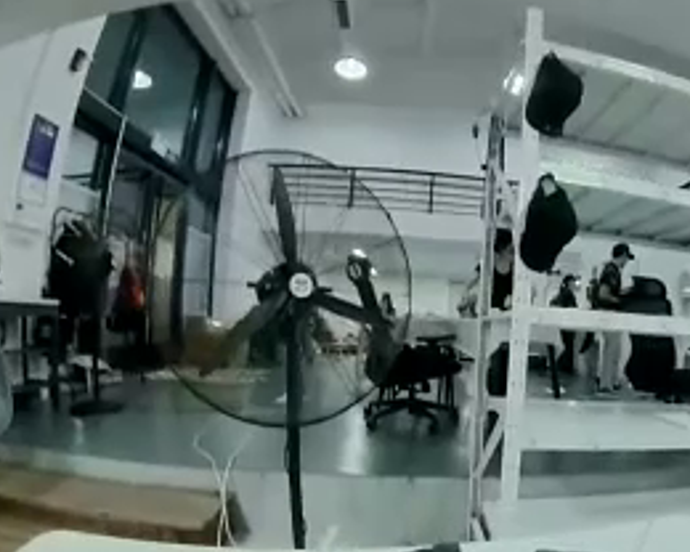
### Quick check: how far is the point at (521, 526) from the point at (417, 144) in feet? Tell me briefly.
Around 23.0 ft, point to point.

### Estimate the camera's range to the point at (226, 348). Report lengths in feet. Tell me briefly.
3.6 ft or so.

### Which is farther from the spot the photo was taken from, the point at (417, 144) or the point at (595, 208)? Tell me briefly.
The point at (417, 144), by depth.

